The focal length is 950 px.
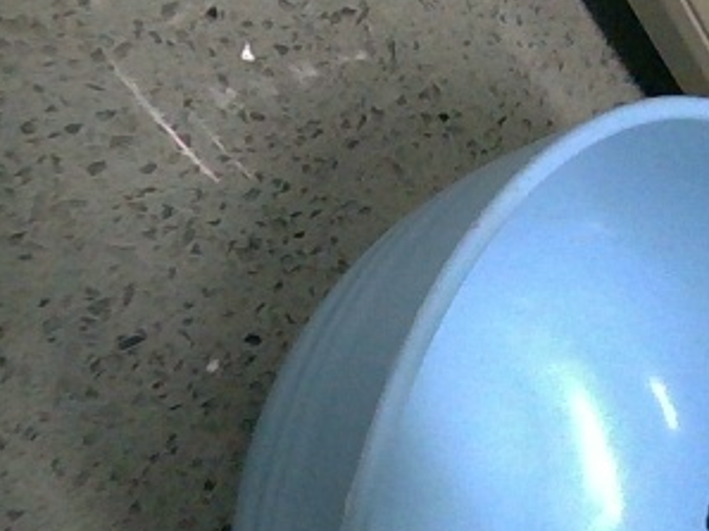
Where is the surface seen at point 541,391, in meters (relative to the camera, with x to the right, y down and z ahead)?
(0.035, 0.025, 0.189)

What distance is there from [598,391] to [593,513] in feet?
0.085

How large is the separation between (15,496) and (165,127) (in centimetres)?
6.0

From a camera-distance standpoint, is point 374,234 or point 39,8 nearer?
point 39,8

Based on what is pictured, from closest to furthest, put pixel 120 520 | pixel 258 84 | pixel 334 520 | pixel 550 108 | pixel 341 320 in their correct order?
pixel 334 520, pixel 341 320, pixel 120 520, pixel 258 84, pixel 550 108

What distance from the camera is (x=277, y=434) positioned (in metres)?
0.118

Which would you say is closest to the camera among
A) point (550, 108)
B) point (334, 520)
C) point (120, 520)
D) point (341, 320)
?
point (334, 520)

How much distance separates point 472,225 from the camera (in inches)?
4.20

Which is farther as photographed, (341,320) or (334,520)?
(341,320)

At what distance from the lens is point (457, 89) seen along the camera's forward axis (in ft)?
0.625

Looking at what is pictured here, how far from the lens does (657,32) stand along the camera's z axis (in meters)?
0.206

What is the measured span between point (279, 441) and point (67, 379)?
1.45 inches

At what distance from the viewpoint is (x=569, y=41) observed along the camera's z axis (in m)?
0.213

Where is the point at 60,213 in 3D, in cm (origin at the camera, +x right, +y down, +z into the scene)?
(-4.3, -0.8, 13.4)

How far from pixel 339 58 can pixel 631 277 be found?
0.065 meters

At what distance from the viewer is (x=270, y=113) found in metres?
0.160

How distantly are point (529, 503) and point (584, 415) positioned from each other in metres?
0.020

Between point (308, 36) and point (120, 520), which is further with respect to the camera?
point (308, 36)

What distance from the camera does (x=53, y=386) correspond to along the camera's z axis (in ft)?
0.433

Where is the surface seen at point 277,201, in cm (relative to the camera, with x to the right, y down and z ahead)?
(-1.3, -1.1, 16.0)

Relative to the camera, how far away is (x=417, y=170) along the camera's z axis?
0.598 feet

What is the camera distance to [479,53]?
0.195m

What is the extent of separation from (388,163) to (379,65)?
0.70 inches
